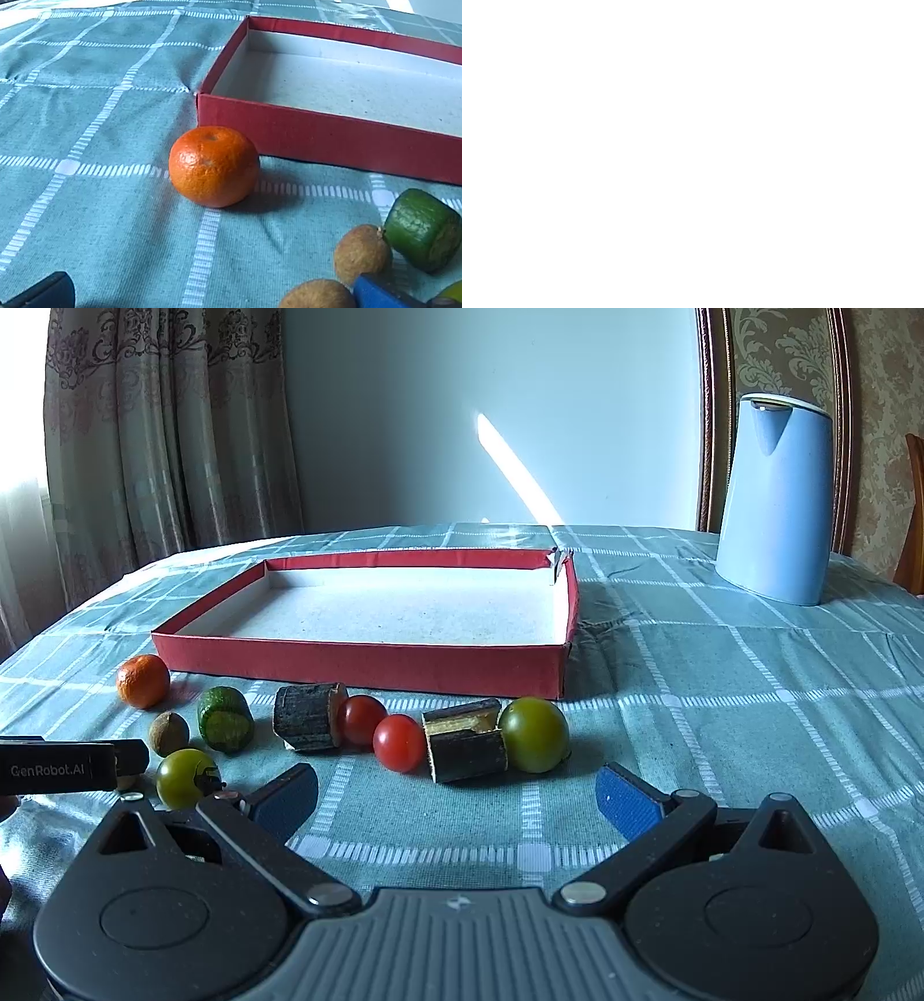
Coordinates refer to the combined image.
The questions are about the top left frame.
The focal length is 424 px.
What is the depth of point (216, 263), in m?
0.18
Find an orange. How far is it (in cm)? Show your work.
Position in the image: (213, 164)
Endpoints: (168, 167), (259, 167)
Span in the image = 259 - 168 = 91 px
True span ≈ 4.4 cm
Distance from the camera = focal length × true span / span in the image = 424 × 4.4 / 91 = 20.5 cm
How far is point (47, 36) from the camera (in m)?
0.43
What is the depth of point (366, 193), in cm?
22.2
